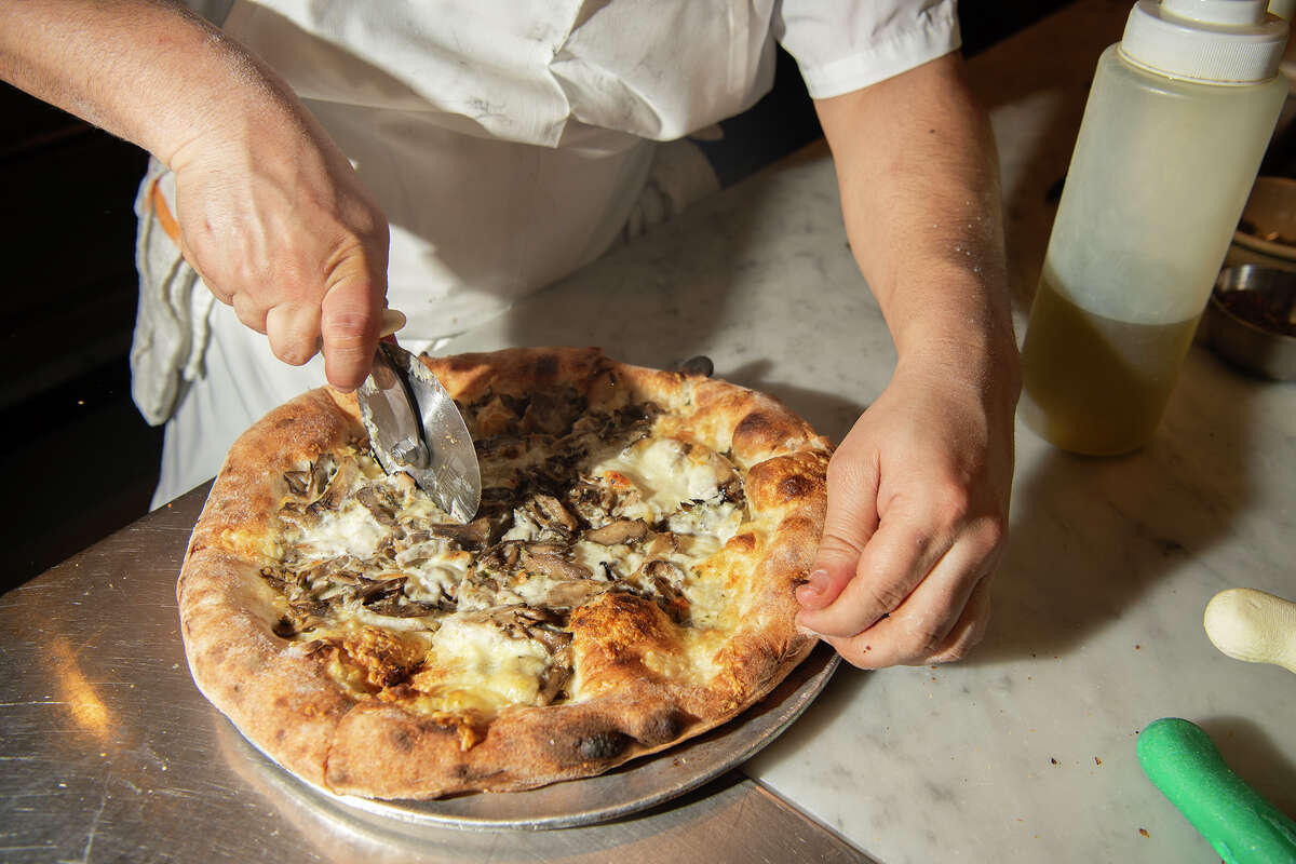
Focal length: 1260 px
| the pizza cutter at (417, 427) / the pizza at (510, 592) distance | 3.7 inches |
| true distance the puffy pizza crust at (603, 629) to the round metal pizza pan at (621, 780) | 2.6 inches |
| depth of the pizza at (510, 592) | 23.0 inches |
